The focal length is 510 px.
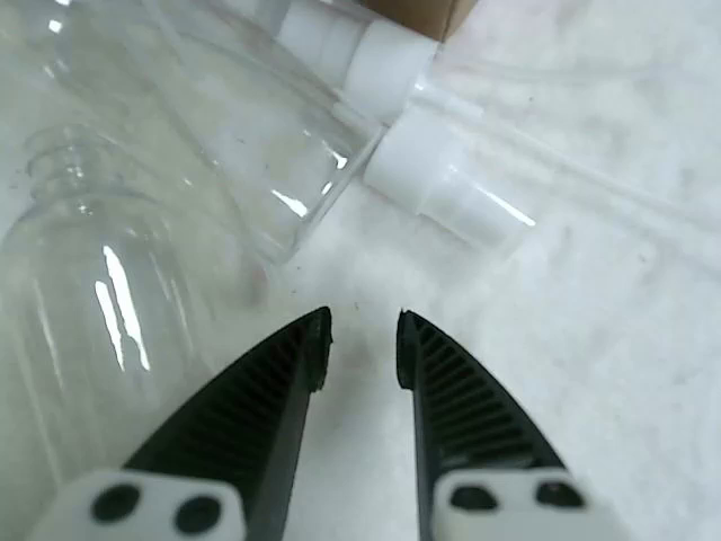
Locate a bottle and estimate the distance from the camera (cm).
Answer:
(100, 293), 14.7 cm

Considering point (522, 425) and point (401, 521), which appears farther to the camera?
point (401, 521)

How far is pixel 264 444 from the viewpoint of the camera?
0.088 meters

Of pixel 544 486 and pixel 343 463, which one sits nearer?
pixel 544 486

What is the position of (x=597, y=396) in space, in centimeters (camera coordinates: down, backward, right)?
(3.4, -13.7, 6.0)

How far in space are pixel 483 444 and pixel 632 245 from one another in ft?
0.266

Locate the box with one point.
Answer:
[418, 12]

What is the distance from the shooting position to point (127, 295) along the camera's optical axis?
0.147 m

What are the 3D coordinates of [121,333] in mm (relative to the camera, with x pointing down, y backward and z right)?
(18, -147, -72)

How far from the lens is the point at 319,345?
0.404 feet

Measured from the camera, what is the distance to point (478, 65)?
0.143 m

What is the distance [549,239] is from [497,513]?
0.281 ft

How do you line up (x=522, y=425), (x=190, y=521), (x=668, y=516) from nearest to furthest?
(x=190, y=521), (x=522, y=425), (x=668, y=516)

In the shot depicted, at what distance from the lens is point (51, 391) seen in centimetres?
14.7

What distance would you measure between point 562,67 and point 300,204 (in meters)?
0.083

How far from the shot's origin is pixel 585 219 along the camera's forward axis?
5.51 inches

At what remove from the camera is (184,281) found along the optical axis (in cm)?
14.5

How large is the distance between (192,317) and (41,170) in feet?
0.196

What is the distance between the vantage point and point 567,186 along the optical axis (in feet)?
0.461
